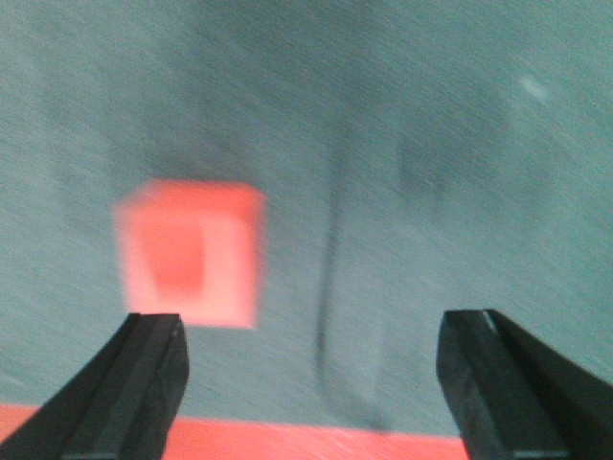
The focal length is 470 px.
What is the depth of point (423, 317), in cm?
17.2
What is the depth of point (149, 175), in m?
0.161
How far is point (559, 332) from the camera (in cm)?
17.0
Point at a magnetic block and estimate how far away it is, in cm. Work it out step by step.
Position in the image: (190, 237)
Edges: (119, 250), (262, 256)
Span in the image = sqrt((262 - 119)^2 + (256 - 250)^2) = 143 px
True span: about 5.1 cm
Depth = focal length * true span / span in the image = 470 * 5.1 / 143 = 16.8 cm
